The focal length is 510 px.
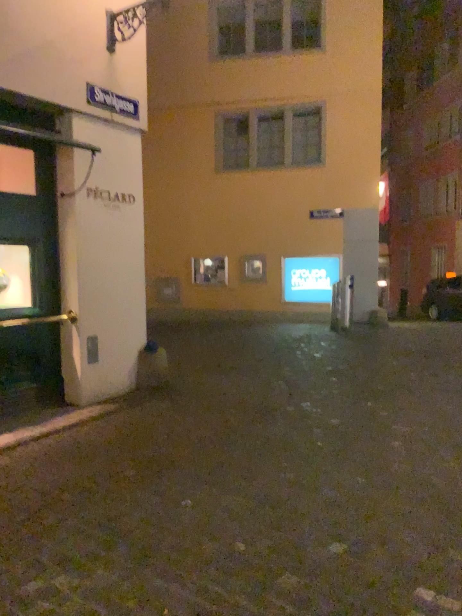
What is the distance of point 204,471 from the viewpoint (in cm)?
365

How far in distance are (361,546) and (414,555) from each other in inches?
10.1

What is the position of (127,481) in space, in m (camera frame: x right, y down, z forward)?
(-0.70, 1.23, 3.52)

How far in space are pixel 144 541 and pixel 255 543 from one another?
1.95ft

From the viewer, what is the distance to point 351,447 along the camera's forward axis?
401 centimetres

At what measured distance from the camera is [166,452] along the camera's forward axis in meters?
4.04

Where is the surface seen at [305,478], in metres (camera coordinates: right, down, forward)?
(0.51, 1.20, 3.46)

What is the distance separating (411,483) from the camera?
333 cm

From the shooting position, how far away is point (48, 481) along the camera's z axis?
11.6 feet

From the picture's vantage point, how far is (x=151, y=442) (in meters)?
4.26

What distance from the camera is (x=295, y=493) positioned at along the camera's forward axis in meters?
3.26

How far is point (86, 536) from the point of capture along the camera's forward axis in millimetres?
2834

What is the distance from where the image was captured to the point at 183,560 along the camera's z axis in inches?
100

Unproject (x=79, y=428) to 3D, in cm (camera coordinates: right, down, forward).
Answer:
(-135, 114, 459)
